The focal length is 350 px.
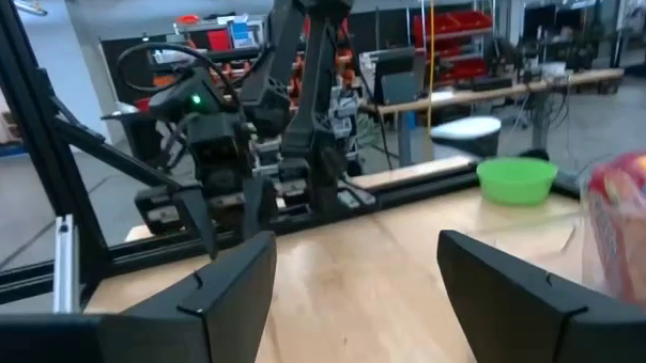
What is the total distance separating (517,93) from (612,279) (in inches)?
89.71

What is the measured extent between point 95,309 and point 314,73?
454mm

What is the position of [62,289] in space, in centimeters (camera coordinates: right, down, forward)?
(-33.0, 13.8, 43.0)

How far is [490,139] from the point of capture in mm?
2034

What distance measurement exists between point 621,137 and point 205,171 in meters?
4.036

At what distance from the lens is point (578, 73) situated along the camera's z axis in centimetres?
247.7

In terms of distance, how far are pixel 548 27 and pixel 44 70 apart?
4.417 metres

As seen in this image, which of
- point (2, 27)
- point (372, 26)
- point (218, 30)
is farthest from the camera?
point (372, 26)

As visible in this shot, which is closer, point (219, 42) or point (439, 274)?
point (439, 274)

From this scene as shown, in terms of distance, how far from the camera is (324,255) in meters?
0.496

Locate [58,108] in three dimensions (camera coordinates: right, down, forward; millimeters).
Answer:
(-339, -94, 437)

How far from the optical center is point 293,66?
19.72 inches

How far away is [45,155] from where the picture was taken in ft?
1.425

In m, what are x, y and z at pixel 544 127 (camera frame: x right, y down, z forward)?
(1.753, -0.426, 2.700)

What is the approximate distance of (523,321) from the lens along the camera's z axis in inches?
2.63

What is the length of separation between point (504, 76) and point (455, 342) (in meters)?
2.585

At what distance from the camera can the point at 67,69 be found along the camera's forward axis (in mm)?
4186

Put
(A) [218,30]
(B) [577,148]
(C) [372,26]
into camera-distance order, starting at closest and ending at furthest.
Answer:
(A) [218,30]
(B) [577,148]
(C) [372,26]

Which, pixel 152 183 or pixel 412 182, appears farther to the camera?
pixel 412 182

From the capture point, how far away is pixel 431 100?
2.170m

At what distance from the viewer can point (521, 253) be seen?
1.406ft

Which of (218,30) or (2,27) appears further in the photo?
(218,30)

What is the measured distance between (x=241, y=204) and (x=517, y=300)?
31.1cm
